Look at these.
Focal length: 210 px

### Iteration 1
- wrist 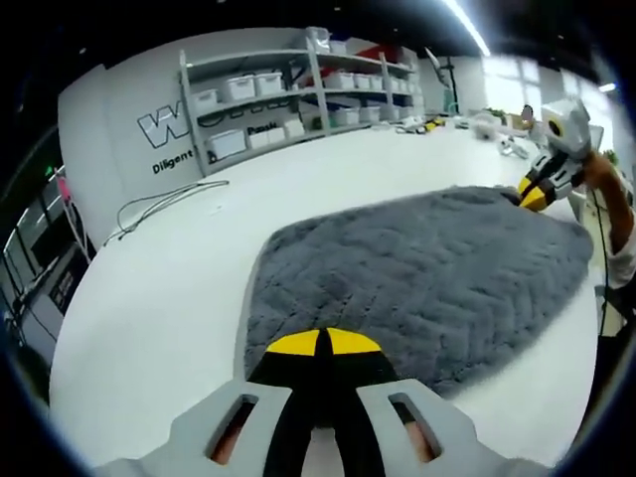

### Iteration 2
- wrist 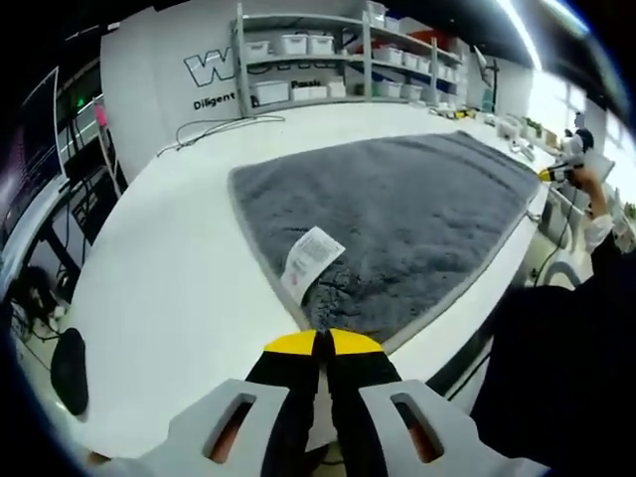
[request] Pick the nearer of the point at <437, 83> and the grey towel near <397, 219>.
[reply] Should be the grey towel near <397, 219>.
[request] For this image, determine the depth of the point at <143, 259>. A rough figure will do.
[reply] The point at <143, 259> sits about 0.2 meters away.
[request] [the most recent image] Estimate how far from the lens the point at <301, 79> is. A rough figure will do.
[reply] Somewhere near 2.2 meters.
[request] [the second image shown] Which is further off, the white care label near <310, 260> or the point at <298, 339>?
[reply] That's the white care label near <310, 260>.
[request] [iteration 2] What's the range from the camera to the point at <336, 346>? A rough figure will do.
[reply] I'd say 0.1 meters.
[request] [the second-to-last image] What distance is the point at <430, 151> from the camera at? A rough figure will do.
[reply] Close to 0.5 meters.
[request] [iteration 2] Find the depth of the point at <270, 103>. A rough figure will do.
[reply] That's 2.0 meters.
